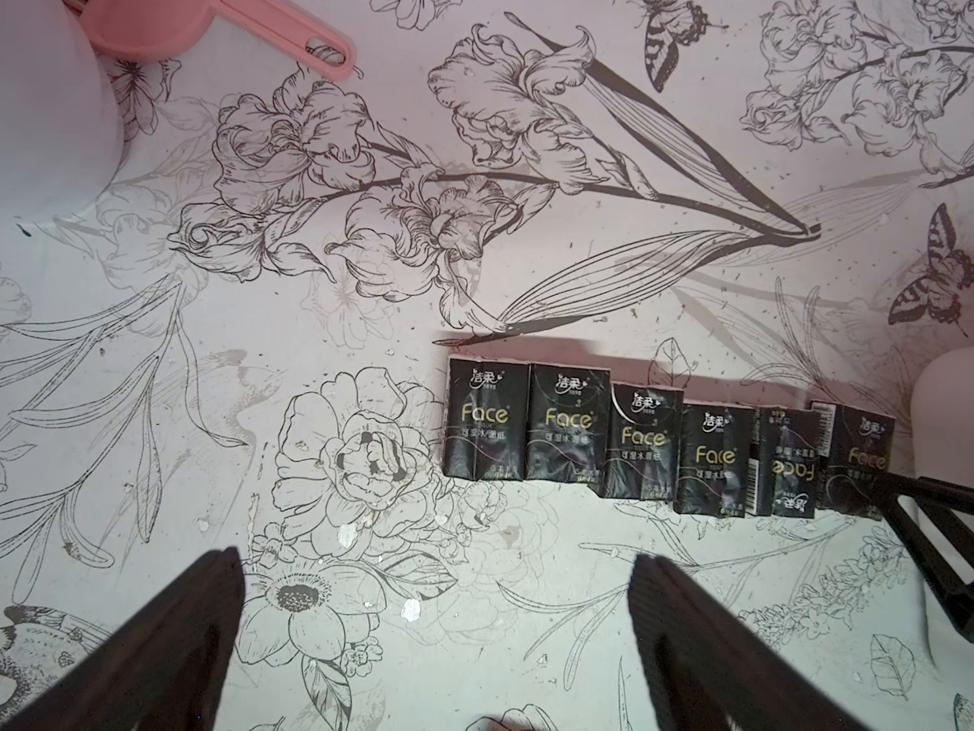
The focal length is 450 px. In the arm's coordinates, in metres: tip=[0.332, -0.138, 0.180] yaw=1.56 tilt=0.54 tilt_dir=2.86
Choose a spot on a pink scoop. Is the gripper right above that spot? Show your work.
Pink scoop: at (183, 0)
Where the gripper would land: (398, 433)
Error right in the image ≈ -0.116 m
Error up in the image ≈ 0.227 m
Image right, in the arm's axes = (cos(yaw), sin(yaw)) = (cos(1.56), sin(1.56)) = (0.011, 1.000)
Image up, in the arm's axes = (-sin(yaw), cos(yaw)) = (-1.000, 0.011)
Move = error right * image right + error up * image up = -0.116 * (0.011, 1.000) + 0.227 * (-1.000, 0.011) = (-0.228, -0.114) m
New position = tip + move = (0.332, -0.138) + (-0.228, -0.114) = (0.104, -0.252) m
Distance to move = sqrt((-0.228)^2 + (-0.114)^2) = 0.255 m
Lined up (within 0.02 m)? 0.255 >= 0.02, so no
